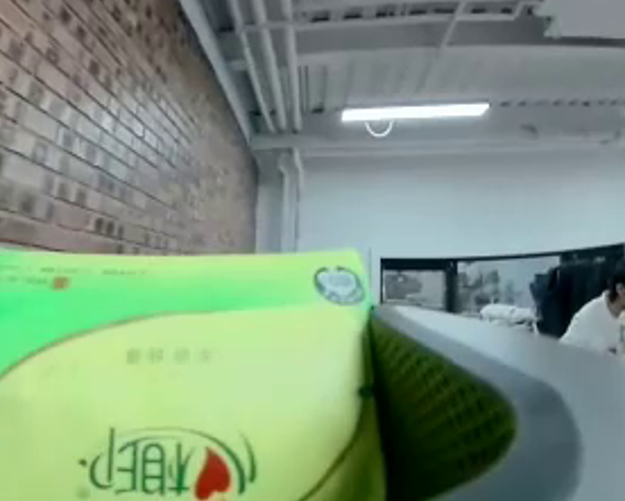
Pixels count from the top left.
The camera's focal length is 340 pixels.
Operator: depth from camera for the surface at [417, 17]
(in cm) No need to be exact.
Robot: It's about 197 cm away.
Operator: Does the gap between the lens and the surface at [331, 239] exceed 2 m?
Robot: Yep.
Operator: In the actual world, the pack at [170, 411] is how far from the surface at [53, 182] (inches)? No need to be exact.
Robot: It comes to 31 in.
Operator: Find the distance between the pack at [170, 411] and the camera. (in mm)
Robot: 88 mm, roughly.
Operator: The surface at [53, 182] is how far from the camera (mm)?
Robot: It's 621 mm away.
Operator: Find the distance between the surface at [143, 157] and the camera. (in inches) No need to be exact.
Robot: About 43 in from the camera.
